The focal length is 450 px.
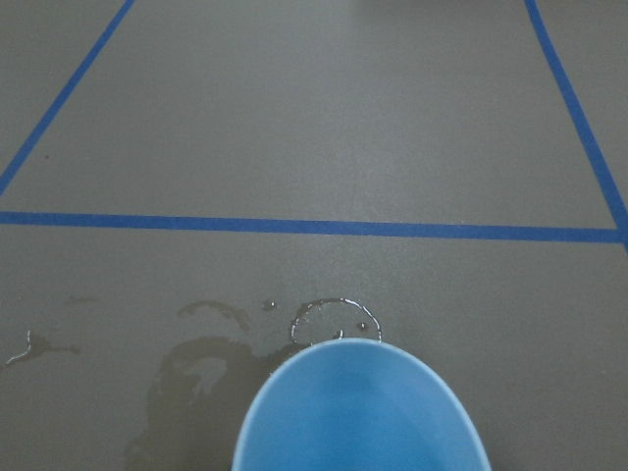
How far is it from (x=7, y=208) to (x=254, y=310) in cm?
18.6

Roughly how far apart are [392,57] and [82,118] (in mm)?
253

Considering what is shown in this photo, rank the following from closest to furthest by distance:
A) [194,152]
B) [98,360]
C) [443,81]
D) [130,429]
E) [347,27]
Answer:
[130,429] < [98,360] < [194,152] < [443,81] < [347,27]

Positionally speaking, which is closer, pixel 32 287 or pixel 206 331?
pixel 206 331

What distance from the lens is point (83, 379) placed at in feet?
0.73

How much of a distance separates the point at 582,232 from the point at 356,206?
5.18 inches

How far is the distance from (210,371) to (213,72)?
25.8 cm

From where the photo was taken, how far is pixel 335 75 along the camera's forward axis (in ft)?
1.21

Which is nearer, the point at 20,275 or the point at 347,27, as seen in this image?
the point at 20,275

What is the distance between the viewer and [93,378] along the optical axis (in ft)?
0.73

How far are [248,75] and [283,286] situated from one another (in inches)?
8.12

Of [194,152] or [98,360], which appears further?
[194,152]

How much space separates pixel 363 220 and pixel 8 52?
1.235 ft

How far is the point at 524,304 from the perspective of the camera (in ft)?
0.77

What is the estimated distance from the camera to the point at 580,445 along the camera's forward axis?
0.638 feet

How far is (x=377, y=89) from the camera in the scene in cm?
35.4

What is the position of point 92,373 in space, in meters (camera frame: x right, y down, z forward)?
(-0.110, 0.069, 0.224)

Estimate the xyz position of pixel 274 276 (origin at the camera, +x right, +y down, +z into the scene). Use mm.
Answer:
(-22, 24, 254)

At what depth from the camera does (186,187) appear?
0.30 meters

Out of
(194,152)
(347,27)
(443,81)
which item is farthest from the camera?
(347,27)

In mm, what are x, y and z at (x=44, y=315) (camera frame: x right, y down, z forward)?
(-146, 44, 245)

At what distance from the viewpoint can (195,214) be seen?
284mm

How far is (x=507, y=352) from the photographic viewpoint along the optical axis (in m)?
0.22
